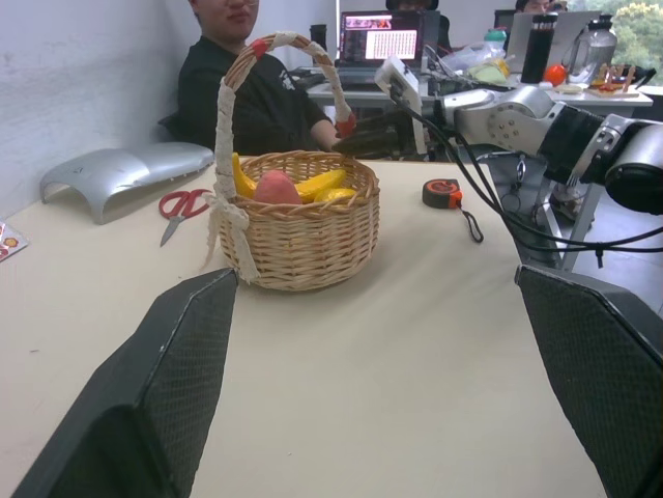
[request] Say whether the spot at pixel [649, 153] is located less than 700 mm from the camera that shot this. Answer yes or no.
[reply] Yes.
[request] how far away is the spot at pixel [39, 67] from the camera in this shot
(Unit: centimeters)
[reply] 75.4 cm.
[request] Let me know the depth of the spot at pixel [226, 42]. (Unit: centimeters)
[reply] 113.5 cm.
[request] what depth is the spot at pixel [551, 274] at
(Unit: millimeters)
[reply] 91 mm.
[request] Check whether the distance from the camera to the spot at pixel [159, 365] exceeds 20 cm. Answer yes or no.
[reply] No.
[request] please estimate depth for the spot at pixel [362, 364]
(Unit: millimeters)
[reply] 368 mm.
